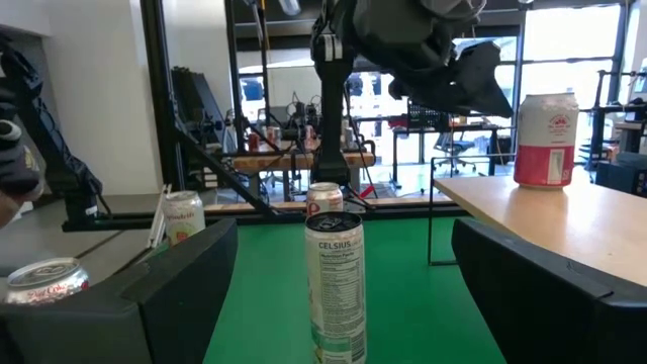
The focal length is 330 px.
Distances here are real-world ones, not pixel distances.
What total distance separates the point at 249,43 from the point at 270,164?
254.4 centimetres

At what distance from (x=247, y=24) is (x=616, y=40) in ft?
14.941

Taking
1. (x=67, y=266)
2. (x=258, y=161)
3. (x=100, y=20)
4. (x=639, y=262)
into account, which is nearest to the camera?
(x=639, y=262)

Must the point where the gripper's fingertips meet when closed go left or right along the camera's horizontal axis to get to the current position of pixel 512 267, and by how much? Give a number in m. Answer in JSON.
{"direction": "right", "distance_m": 0.036}

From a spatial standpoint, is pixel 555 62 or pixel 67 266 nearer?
pixel 67 266

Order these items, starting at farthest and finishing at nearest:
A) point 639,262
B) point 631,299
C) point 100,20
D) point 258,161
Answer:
point 100,20, point 258,161, point 639,262, point 631,299

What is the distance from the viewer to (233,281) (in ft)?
1.847

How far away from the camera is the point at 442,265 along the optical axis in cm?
57.6

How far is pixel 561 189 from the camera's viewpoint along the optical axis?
1.415ft

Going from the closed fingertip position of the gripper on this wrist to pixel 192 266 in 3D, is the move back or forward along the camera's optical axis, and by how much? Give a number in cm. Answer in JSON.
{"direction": "back", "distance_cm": 3.3}

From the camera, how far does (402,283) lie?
527 mm

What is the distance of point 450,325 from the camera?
16.56 inches

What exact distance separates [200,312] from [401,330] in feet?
1.293

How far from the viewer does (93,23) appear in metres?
3.431

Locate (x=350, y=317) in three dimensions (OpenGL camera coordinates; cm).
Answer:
(2.5, -11.9, -28.5)

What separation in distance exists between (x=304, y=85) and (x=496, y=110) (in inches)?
145.88

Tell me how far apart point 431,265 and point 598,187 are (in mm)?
269

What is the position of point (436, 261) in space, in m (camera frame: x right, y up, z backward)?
(0.205, -0.143, -0.588)

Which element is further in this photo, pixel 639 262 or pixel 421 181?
pixel 421 181

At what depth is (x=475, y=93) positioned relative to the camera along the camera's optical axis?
1.060ft

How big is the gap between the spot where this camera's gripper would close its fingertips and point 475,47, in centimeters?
28.6

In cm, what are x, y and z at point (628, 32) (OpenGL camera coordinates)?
(368.3, 178.1, -392.0)

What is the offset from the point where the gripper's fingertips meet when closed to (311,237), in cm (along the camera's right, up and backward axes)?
(-1.9, -2.8, -16.4)

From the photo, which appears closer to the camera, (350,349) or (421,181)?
(350,349)

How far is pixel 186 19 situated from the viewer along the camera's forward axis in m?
3.824

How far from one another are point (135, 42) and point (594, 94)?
217.44 inches

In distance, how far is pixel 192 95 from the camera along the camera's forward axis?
3.609 meters
